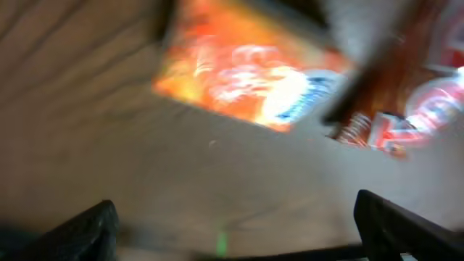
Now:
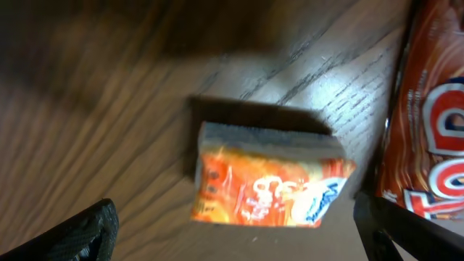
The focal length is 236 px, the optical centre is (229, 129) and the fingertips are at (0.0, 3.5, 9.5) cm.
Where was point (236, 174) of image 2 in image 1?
[218, 29]
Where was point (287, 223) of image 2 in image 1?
[256, 119]
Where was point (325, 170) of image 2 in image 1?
[324, 58]
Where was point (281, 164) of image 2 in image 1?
[273, 34]
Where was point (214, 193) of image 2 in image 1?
[185, 52]
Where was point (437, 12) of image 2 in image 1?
out of view
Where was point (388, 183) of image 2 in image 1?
[362, 103]
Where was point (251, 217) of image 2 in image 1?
[219, 99]
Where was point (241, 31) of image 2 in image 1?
out of view
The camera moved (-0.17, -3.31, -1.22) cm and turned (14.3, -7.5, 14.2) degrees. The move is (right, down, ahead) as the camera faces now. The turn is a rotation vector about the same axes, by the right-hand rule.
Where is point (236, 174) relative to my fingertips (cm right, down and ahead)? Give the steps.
In image 1: (218, 29)
Lens distortion: small
Without the rotation = (218, 29) rotated by (-14.3, 7.5, -14.2) degrees = (233, 94)
Shift in y = 94 − 174 = -80 px
Pixels from centre = 94 − 129 = -35 px
Depth = (focal length × move down − pixels from centre × move ahead) / shift = (236 × (-3.31) − (-35) × (-1.22)) / (-80) = (-781.16 − 42.7) / (-80) = -823.86 / (-80) = 10.3 cm
Right of the camera = (x − centre x) × depth / focal length = (236 − 229) × 10.3 / 236 = 0.3 cm
Down from the camera = (y − centre y) × depth / focal length = (174 − 129) × 10.3 / 236 = 2.0 cm
Offset = (right, down, depth) − fingertips = (0.3, 2.0, 10.3) − (0.0, 3.5, 9.5) = (0.3, -1.5, 0.8) cm
Would the fingertips close on that exact spot? maybe
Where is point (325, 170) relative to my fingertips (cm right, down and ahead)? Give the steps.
In image 1: (324, 58)
Lens distortion: small
Without the rotation = (324, 58) rotated by (-14.3, 7.5, -14.2) degrees = (342, 92)
Shift in y = 92 − 170 = -78 px
Pixels from centre = 92 − 129 = -37 px
Depth = (focal length × move down − pixels from centre × move ahead) / shift = (236 × (-3.31) − (-37) × (-1.22)) / (-78) = (-781.16 − 45.14) / (-78) = -826.3 / (-78) = 10.6 cm
Right of the camera = (x − centre x) × depth / focal length = (325 − 229) × 10.6 / 236 = 4.3 cm
Down from the camera = (y − centre y) × depth / focal length = (170 − 129) × 10.6 / 236 = 1.8 cm
Offset = (right, down, depth) − fingertips = (4.3, 1.8, 10.6) − (0.0, 3.5, 9.5) = (4.3, -1.7, 1.1) cm
Would the fingertips close on that exact spot? no
